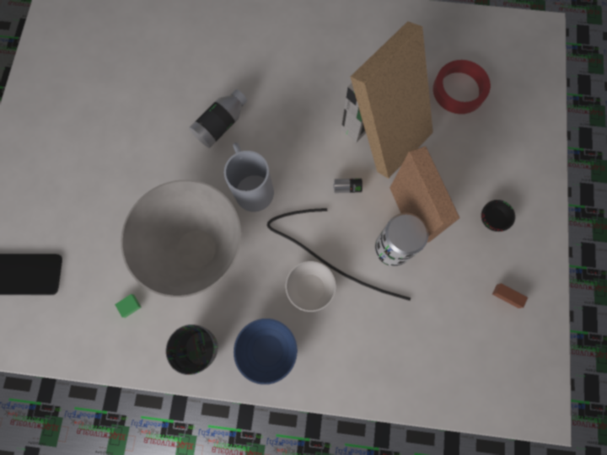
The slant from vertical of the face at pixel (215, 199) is 26°.
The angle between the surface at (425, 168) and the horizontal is 0°.
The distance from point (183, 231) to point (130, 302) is 149mm.
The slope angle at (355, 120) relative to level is 90°.
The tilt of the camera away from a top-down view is 14°.
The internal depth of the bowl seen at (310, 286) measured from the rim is 34mm.
